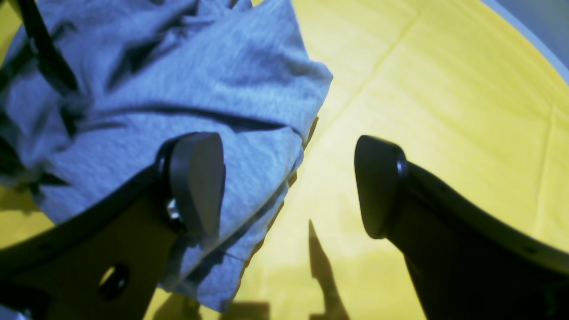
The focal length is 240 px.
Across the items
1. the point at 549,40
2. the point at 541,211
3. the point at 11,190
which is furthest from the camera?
the point at 549,40

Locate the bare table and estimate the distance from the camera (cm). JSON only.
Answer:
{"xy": [445, 88], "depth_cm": 33.9}

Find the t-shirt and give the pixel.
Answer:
(178, 67)

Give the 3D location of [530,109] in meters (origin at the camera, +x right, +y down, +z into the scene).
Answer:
(0.378, -0.078, 0.370)

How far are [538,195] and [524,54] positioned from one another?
11.01 inches

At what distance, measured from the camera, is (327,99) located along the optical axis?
283 millimetres

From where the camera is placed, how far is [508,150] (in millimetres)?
325

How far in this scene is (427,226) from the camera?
0.067 m

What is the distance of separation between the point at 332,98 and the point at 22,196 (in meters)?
0.296

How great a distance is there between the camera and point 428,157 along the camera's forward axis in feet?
0.945

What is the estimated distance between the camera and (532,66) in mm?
417

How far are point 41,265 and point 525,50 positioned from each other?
649 mm

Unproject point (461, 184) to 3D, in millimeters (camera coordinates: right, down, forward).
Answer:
(206, 28, 284)

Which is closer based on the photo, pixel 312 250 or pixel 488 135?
pixel 312 250

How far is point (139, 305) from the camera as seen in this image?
0.068m

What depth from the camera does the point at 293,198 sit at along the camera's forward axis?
230mm

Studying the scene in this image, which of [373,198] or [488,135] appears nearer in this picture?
[373,198]

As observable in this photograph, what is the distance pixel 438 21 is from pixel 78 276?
1.700ft

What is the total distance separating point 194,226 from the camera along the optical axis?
84mm
